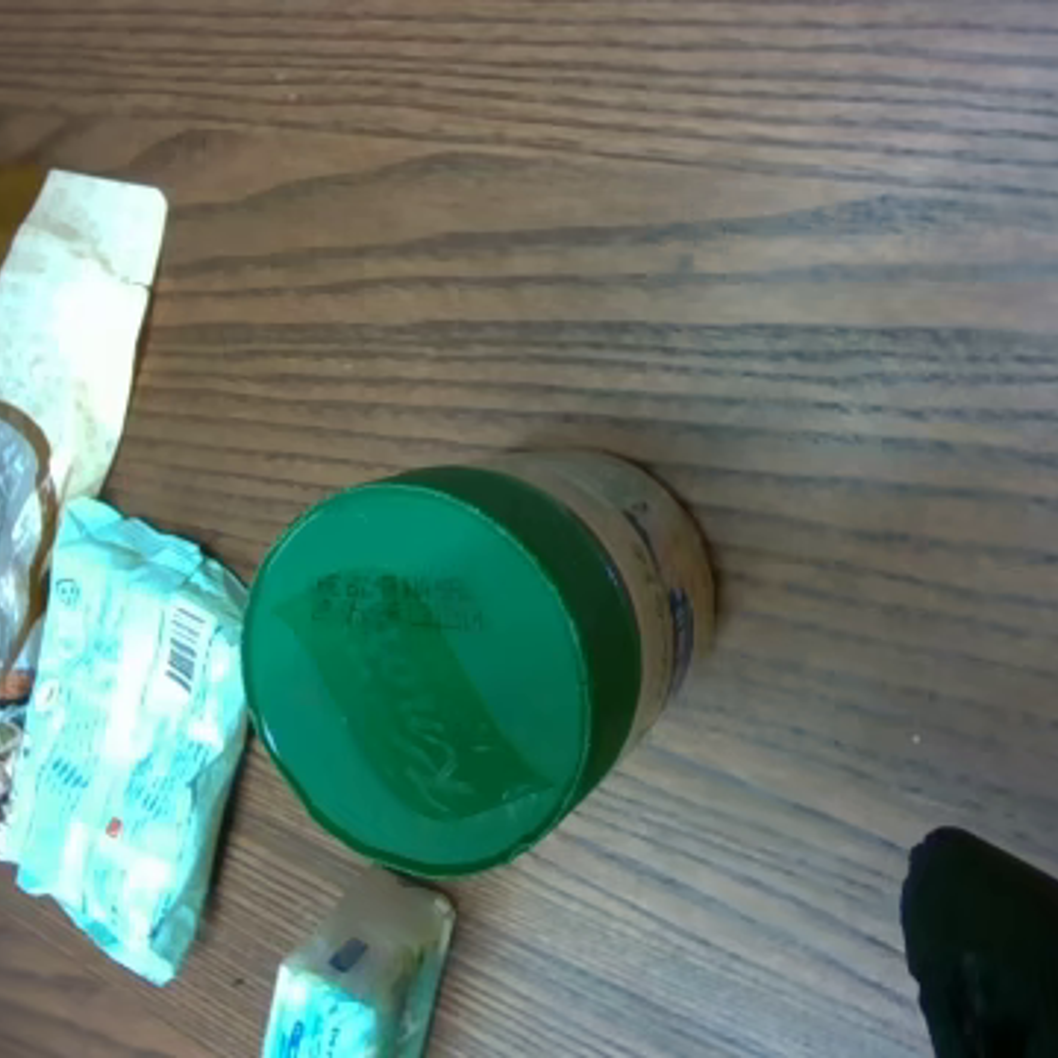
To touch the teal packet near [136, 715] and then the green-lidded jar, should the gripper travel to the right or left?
right
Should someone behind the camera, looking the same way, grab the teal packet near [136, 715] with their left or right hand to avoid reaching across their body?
left
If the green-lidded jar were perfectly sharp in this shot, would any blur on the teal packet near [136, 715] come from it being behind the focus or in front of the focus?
behind the focus
